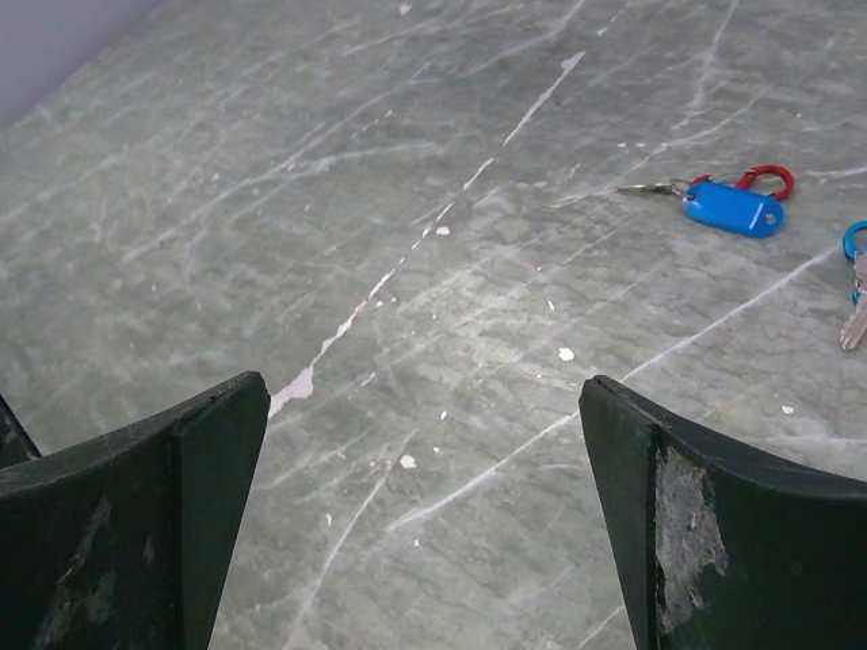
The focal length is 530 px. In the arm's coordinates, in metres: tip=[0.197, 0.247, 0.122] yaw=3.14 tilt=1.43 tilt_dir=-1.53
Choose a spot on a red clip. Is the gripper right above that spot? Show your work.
Red clip: pixel (766, 178)
Going straight down, the gripper lands at: (504, 482)
Offset right in the picture ≈ 0.153 m
Offset up in the picture ≈ 0.153 m
Picture right, in the arm's axes = (cos(yaw), sin(yaw)) = (cos(3.14), sin(3.14)) = (-1.000, 0.002)
Picture up, in the arm's axes = (-sin(yaw), cos(yaw)) = (-0.002, -1.000)
Move = offset right * picture right + offset up * picture up = 0.153 * (-1.000, 0.002) + 0.153 * (-0.002, -1.000) = (-0.153, -0.153) m
Target = tip + move = (0.197, 0.247) + (-0.153, -0.153) = (0.044, 0.094) m
Distance to move = sqrt((-0.153)^2 + (-0.153)^2) = 0.216 m
Lined up (within 0.02 m)? 0.216 >= 0.02, so no
